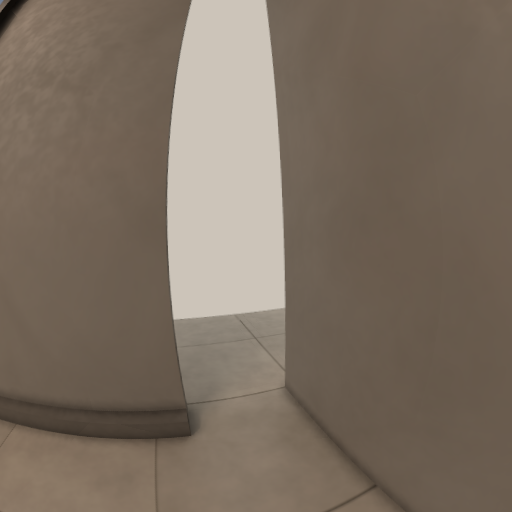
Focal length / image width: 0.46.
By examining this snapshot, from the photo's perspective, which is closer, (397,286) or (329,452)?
(397,286)

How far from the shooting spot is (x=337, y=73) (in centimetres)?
39.8

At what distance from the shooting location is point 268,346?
1142mm

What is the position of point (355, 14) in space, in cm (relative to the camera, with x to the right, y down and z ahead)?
(21.3, -51.6, 28.5)

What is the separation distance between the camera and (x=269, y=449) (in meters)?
0.47

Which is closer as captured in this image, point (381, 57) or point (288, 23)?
point (381, 57)

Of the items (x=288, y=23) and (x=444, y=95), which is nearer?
(x=444, y=95)

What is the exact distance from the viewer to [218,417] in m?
0.60

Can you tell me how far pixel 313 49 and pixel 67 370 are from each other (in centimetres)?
110.0

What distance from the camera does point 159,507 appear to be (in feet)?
0.84

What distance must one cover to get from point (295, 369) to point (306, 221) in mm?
457

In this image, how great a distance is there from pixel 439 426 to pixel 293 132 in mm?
759

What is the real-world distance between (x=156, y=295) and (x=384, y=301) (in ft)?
1.61

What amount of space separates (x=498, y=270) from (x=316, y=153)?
465mm

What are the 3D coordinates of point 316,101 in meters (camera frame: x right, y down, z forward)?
(0.151, -0.386, 0.494)

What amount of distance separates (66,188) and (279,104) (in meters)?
0.70

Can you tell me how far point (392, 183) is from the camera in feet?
1.07

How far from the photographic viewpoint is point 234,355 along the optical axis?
1.05 m

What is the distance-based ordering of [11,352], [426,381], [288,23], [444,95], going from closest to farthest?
[444,95] → [426,381] → [11,352] → [288,23]

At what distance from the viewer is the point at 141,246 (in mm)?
521

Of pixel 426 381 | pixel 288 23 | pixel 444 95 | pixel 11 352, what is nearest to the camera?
pixel 444 95

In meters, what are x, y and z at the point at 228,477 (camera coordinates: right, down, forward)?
(-0.062, 0.501, 0.370)

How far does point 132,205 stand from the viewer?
0.51 meters
